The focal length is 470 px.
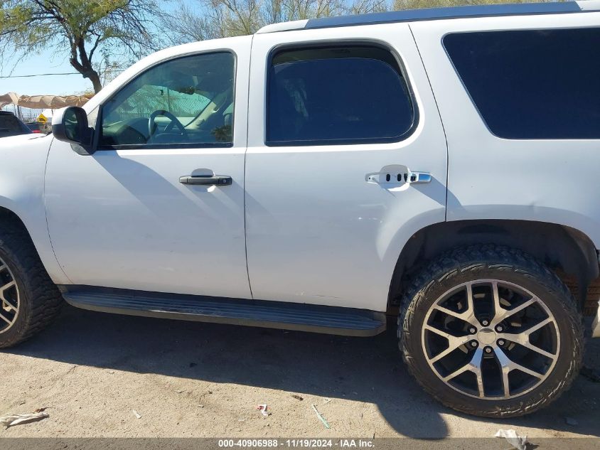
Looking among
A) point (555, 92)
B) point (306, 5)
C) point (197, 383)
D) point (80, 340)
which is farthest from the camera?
point (306, 5)

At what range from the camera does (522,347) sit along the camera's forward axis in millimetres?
2677

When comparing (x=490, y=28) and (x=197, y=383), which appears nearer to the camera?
(x=490, y=28)

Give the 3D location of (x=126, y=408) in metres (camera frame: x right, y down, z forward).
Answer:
(-1.04, 1.10, 2.79)

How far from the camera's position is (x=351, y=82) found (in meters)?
2.67

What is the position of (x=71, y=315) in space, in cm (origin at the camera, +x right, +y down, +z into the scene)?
(-200, 79, 406)

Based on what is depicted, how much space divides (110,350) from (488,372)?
263cm

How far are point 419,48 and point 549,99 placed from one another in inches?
28.1

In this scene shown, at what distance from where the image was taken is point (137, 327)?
12.5 ft

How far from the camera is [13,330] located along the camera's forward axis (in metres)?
3.32

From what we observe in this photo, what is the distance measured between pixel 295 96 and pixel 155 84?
3.13 ft

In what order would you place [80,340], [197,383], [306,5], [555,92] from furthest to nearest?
[306,5] > [80,340] > [197,383] > [555,92]

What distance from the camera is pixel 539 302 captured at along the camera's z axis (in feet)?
8.04

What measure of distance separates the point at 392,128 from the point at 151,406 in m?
2.17

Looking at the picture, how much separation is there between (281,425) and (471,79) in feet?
7.10

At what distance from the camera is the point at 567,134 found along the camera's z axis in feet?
7.65

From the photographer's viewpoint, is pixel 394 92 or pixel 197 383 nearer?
pixel 394 92

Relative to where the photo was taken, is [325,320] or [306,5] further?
[306,5]

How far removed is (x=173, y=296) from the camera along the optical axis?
3.10 meters

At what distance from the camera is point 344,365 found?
3.25 metres

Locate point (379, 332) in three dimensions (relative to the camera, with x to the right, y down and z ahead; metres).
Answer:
(0.46, 0.62, 2.71)

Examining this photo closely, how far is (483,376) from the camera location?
272 cm

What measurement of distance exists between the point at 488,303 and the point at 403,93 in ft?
4.16
